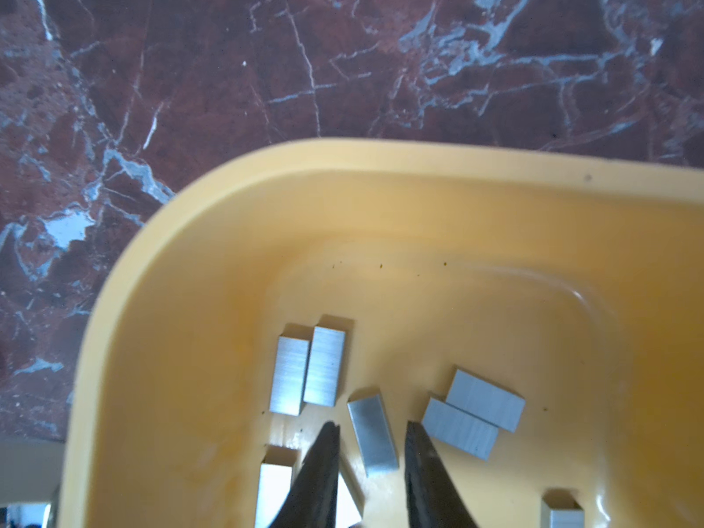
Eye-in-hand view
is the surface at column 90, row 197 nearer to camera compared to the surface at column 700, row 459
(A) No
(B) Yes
A
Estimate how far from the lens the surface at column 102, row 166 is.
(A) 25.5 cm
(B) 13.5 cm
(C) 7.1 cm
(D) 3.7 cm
B
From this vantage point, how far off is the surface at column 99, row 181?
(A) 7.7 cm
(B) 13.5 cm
B
